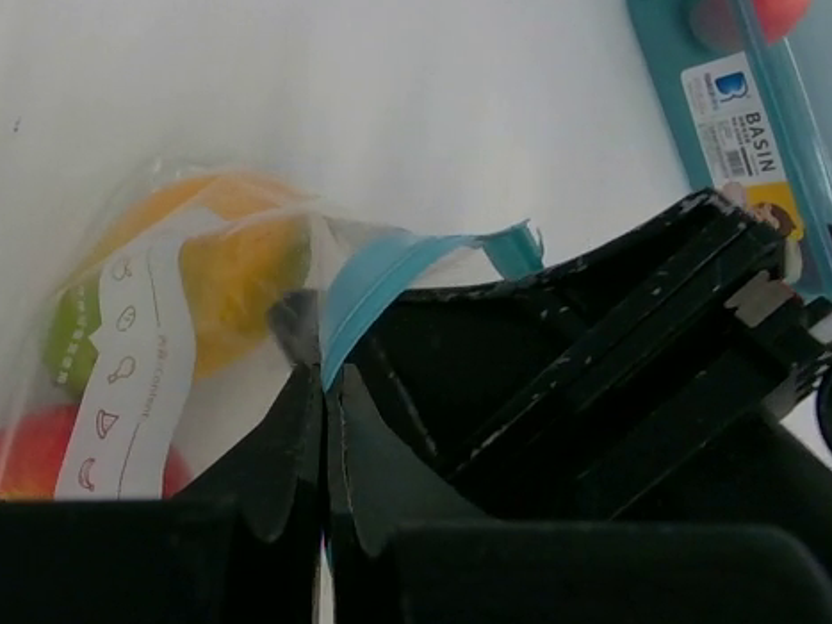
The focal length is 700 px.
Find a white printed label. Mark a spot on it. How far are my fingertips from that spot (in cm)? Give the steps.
Where the fingertips would meet: at (325, 383), depth ≈ 14.9 cm
White printed label: at (733, 127), depth ≈ 43.5 cm
Forward = object depth - fingertip depth = 43.5 - 14.9 = 28.6 cm
Right of the fingertips ≈ 25.9 cm
Down from the fingertips ≈ -12.4 cm
Total distance = sqrt(forward^2 + right^2 + down^2) = sqrt(28.6^2 + 25.9^2 + (-12.4)^2) = 40.5 cm
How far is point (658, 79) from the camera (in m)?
0.471
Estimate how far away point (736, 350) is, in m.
0.127
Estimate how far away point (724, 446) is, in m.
0.134
